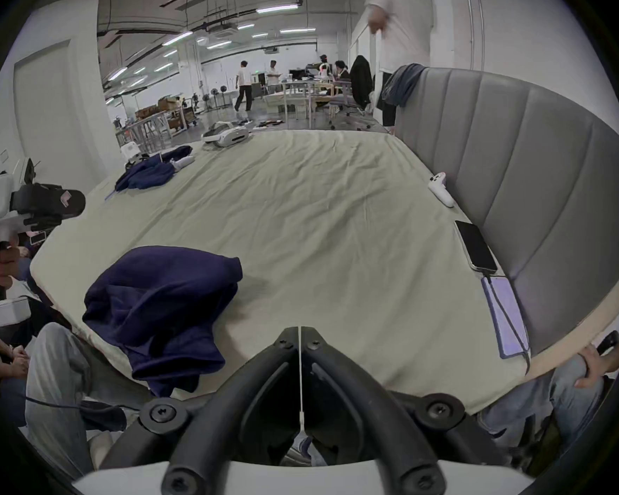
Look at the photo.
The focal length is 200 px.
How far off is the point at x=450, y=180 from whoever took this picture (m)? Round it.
0.48 metres
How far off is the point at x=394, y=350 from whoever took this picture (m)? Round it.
0.23 metres
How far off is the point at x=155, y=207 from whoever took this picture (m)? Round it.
0.48 metres
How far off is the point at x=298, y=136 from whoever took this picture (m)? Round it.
0.86 metres
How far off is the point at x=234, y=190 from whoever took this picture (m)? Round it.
0.51 metres
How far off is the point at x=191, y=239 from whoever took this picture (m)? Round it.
0.38 metres
